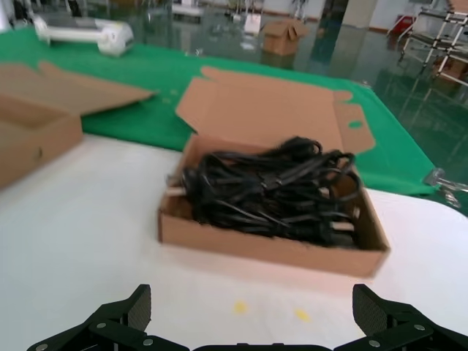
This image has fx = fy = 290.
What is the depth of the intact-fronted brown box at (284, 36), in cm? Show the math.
True span: about 43.6 cm
Edges: (265, 38), (302, 36)
Span in pixels = sqrt((302 - 265)^2 + (38 - 36)^2) = 37 px
Distance from the camera = focal length * true span / span in pixels = 290 * 43.6 / 37 = 341.7 cm
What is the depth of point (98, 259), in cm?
29.6
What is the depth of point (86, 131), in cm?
49.0
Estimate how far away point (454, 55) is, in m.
3.414
